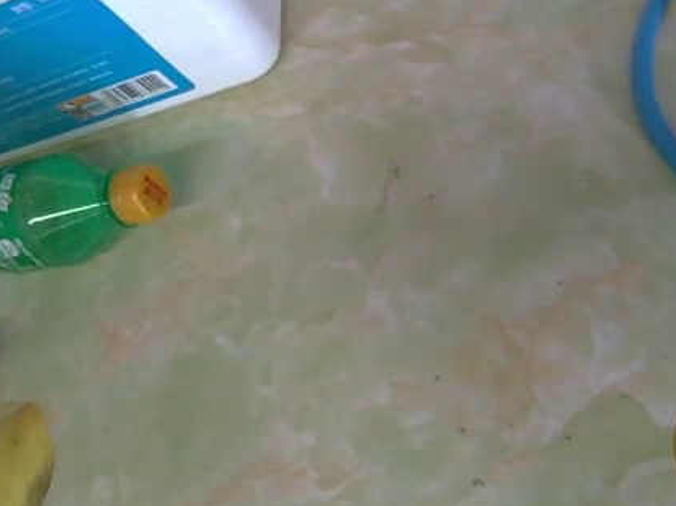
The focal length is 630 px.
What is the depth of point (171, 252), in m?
0.340
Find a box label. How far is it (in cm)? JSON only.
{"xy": [45, 65], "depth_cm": 33.5}
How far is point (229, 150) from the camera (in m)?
0.356
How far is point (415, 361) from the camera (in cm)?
26.2
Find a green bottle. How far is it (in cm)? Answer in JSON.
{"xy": [45, 211], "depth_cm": 31.7}
